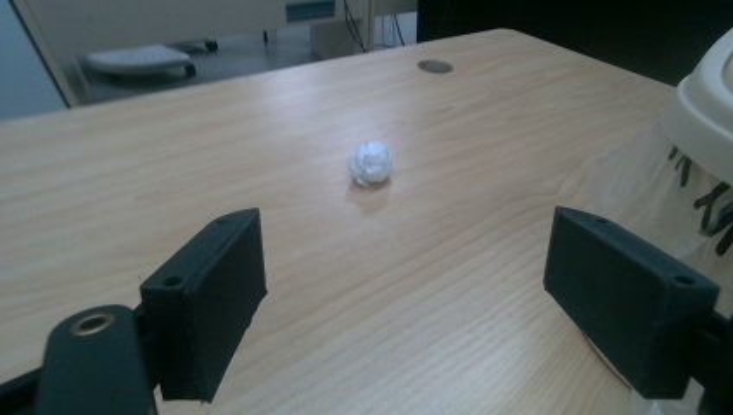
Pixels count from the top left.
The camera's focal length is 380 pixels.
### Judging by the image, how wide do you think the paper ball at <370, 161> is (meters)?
0.033 m, roughly.

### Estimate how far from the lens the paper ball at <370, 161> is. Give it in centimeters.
Roughly 29.6 cm.

